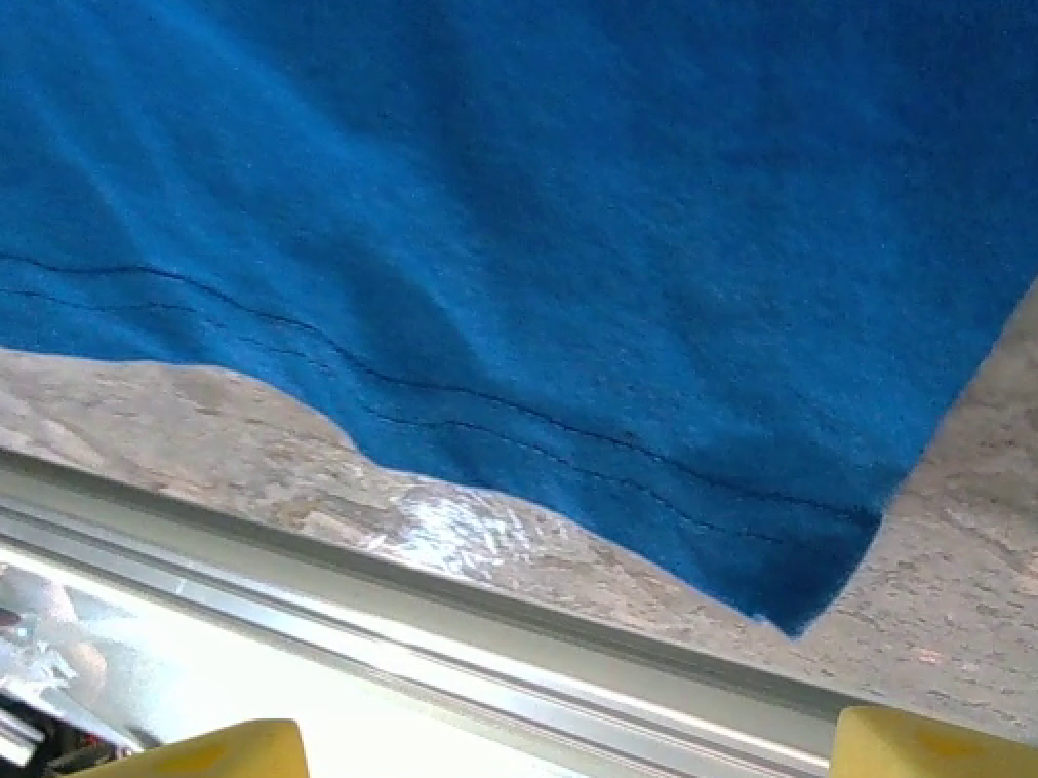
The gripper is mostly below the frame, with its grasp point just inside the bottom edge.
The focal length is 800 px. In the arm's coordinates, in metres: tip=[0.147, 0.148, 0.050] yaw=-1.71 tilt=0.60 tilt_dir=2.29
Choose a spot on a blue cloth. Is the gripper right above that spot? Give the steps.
Blue cloth: at (651, 247)
Where the gripper would land: (677, 492)
Error right in the picture ≈ -0.007 m
Error up in the picture ≈ 0.041 m
Picture right, in the arm's axes = (cos(yaw), sin(yaw)) = (cos(-1.71), sin(-1.71)) = (-0.139, -0.990)
Picture up, in the arm's axes = (-sin(yaw), cos(yaw)) = (0.990, -0.139)
Move = error right × picture right + error up × picture up = -0.007 × (-0.139, -0.990) + 0.041 × (0.990, -0.139) = (0.042, 0.001) m
Target = tip + move = (0.147, 0.148) + (0.042, 0.001) = (0.189, 0.149) m
Length of the move = √(0.042² + 0.001²) = 0.042 m
Lined up (within 0.02 m)? 0.042 ≥ 0.02, so no
